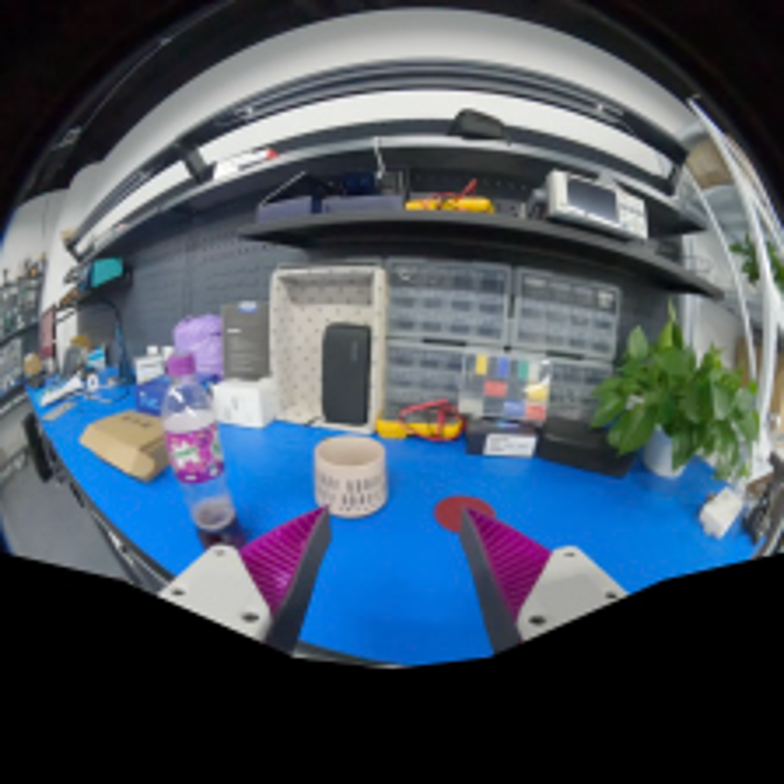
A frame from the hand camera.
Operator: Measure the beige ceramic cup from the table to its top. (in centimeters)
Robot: 8.7 cm
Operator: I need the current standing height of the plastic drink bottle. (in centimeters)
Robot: 22.9 cm
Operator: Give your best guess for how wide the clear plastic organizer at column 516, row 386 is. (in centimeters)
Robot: 13.2 cm
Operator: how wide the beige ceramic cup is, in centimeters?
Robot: 9.0 cm
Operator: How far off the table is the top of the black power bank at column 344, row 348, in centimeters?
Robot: 21.6 cm
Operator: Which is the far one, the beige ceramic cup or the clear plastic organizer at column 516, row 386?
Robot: the clear plastic organizer
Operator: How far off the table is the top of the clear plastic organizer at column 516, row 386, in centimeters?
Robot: 17.7 cm
